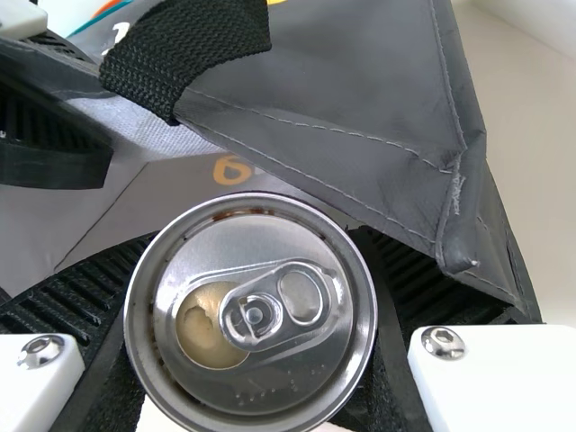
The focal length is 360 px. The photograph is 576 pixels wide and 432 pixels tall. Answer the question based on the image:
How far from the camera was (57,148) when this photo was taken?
127mm

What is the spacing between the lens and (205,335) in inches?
3.09

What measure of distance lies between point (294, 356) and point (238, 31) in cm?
9.7

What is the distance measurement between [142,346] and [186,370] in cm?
1.1

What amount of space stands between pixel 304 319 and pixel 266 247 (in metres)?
0.018

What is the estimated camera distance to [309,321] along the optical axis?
78 millimetres

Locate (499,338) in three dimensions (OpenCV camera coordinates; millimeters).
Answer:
(39, 23, 64)

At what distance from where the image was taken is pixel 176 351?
0.078 m

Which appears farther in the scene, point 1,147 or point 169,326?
point 1,147

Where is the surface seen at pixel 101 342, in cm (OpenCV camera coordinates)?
(-3.9, 2.6, 7.3)

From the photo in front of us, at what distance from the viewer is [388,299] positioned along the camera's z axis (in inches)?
3.21

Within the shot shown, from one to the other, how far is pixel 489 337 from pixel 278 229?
0.047 m

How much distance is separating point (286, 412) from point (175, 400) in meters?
0.024

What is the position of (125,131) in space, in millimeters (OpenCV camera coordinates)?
(-67, -34, 145)

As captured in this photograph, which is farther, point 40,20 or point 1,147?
point 40,20

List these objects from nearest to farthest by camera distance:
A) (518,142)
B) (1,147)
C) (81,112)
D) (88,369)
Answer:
(88,369), (1,147), (81,112), (518,142)

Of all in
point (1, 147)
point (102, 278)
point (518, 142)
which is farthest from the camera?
point (518, 142)

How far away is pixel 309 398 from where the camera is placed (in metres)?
0.076

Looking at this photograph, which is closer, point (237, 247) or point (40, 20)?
point (237, 247)

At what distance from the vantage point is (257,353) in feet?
0.253

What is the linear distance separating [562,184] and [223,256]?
0.952ft

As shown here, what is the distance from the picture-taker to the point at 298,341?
7.8cm

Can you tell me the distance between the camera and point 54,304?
80 mm
